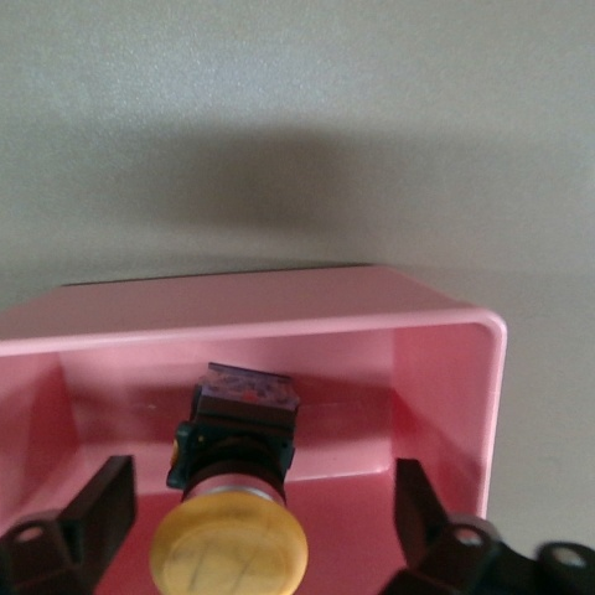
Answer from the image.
**Question:** What is the current distance between the fingertips and the yellow button seen at column 229, row 550?
Options: 5.2 cm | 11.2 cm | 24.0 cm
**Answer:** 5.2 cm

**Question:** Does the pink bin seen at column 273, row 321 lie closer than 3 cm to the tips of the claw?
Options: No | Yes
**Answer:** No

